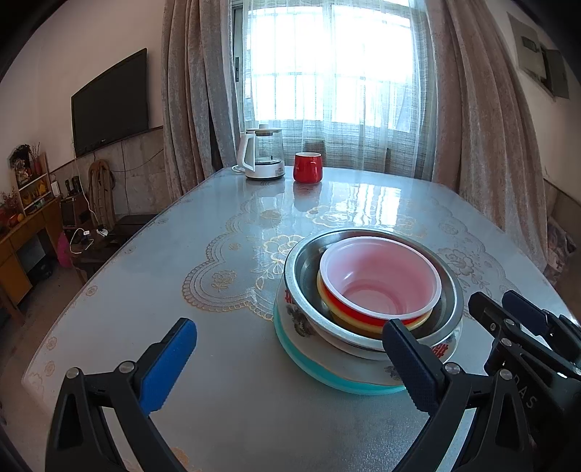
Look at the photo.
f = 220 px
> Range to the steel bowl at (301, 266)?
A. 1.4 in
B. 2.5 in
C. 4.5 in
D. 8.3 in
D
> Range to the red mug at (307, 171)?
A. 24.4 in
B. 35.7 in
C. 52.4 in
A
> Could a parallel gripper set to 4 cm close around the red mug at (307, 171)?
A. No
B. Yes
A
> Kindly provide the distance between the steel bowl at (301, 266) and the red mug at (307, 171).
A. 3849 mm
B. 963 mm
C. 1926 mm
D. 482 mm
D
